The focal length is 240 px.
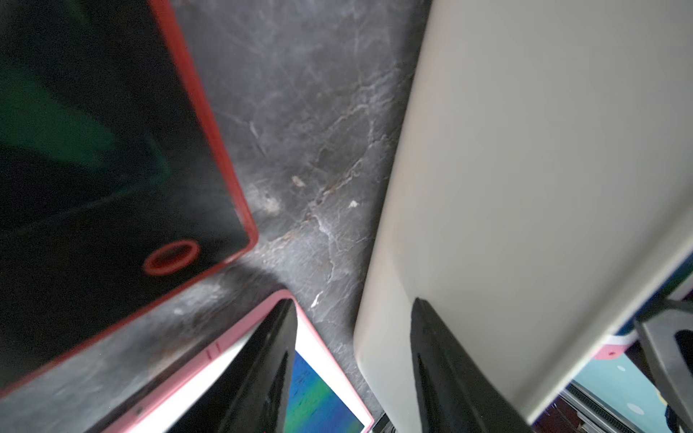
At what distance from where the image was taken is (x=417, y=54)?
0.09 m

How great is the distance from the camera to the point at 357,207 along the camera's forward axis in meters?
0.10

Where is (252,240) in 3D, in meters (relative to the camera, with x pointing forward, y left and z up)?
(0.078, 0.031, -0.009)

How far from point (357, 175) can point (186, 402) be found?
0.10 metres

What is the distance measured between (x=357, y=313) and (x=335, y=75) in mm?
113

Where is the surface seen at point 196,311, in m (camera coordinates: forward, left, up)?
(0.075, 0.047, -0.029)

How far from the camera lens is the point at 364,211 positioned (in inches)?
4.22

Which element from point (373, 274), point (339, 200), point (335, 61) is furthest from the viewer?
point (373, 274)

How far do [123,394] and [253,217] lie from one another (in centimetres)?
6.1

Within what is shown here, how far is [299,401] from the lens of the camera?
12.9 cm

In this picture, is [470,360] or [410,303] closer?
[470,360]

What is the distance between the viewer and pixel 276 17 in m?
0.06

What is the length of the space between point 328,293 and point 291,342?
1.03 inches

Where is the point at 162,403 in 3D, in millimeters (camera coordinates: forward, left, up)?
(77, 59, -58)

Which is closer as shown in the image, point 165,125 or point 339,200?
point 165,125

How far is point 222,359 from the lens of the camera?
84mm

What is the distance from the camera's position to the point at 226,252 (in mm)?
73

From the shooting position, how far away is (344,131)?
8.4 cm

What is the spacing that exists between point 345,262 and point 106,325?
0.08 m

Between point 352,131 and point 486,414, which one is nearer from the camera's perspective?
point 486,414

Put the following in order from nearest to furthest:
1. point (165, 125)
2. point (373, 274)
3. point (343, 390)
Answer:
point (165, 125)
point (373, 274)
point (343, 390)

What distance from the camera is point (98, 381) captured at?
65mm

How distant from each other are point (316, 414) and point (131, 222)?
15.0 centimetres
